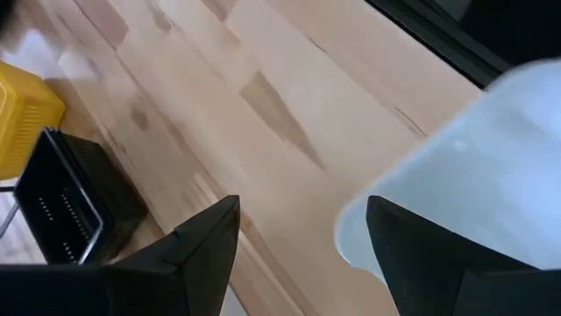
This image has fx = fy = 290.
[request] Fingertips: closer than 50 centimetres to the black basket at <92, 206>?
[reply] yes
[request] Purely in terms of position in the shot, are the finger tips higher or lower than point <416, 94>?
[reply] In the shot, the finger tips appear lower than point <416, 94>.
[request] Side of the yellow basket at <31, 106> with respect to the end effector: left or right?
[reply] For the yellow basket at <31, 106>, it's left.
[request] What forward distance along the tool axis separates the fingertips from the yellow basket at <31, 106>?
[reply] 11 inches from the fingertips.
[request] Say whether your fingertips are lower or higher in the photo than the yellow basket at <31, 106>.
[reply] In the photo, the fingertips appear lower than the yellow basket at <31, 106>.
